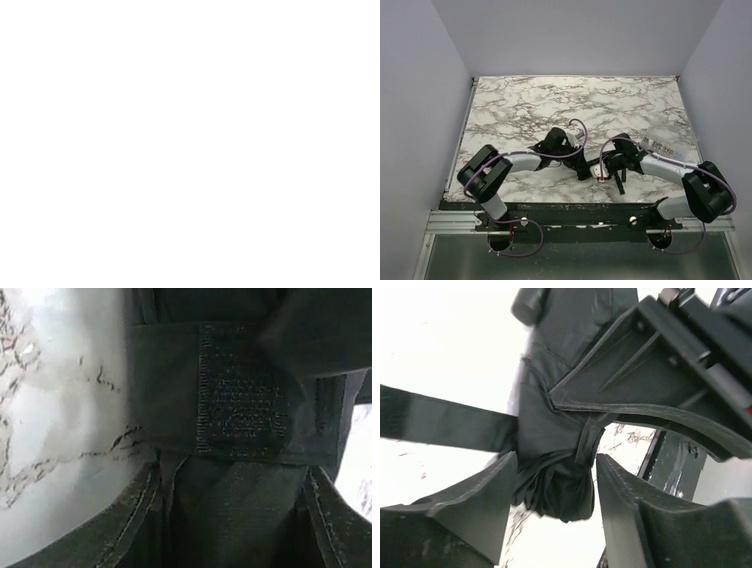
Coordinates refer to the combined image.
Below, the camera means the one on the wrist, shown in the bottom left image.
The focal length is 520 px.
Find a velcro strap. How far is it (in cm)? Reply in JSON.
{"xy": [240, 399], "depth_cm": 11.1}
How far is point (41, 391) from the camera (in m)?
0.144
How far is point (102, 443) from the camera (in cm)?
15.4
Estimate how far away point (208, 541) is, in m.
0.113
